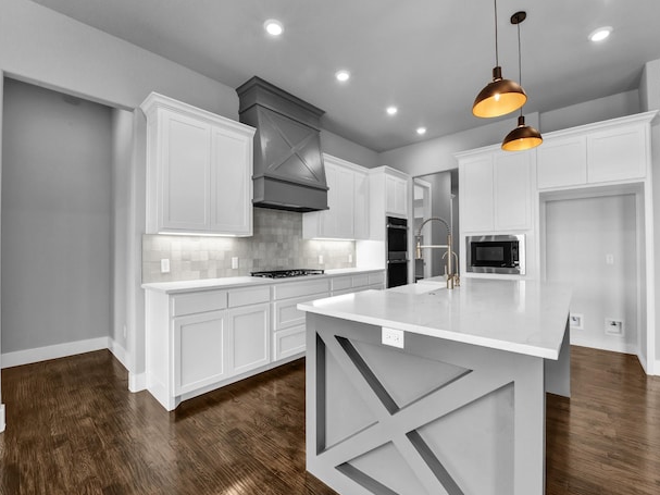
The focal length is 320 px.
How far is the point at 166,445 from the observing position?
6.79 ft

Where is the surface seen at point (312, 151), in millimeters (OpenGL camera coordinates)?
(-218, 1231, -4030)

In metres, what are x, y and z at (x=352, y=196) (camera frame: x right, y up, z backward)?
(0.35, 0.78, -4.77)

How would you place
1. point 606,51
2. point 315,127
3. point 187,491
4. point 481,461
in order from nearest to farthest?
point 481,461
point 187,491
point 606,51
point 315,127

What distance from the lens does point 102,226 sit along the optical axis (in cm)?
406

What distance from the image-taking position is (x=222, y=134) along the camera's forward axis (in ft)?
10.2

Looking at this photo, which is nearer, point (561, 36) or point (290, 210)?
point (561, 36)

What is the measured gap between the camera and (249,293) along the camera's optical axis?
9.92ft

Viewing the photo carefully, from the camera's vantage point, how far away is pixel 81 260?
12.9ft

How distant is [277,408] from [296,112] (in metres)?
3.22

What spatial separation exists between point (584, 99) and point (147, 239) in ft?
17.0

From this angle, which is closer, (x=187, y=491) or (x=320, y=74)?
(x=187, y=491)

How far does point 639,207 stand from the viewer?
332cm

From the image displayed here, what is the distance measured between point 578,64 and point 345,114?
2.58m

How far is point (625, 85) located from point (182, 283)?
17.0ft

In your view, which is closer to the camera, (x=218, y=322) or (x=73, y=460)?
(x=73, y=460)

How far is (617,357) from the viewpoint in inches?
141

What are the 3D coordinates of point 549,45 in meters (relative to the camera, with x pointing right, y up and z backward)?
(1.97, 1.82, -2.78)

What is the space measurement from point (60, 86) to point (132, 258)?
145 centimetres

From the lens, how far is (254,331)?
3065 millimetres

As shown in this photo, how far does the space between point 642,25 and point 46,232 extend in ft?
20.3

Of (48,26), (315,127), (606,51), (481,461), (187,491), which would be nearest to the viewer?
(481,461)

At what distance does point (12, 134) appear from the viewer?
136 inches
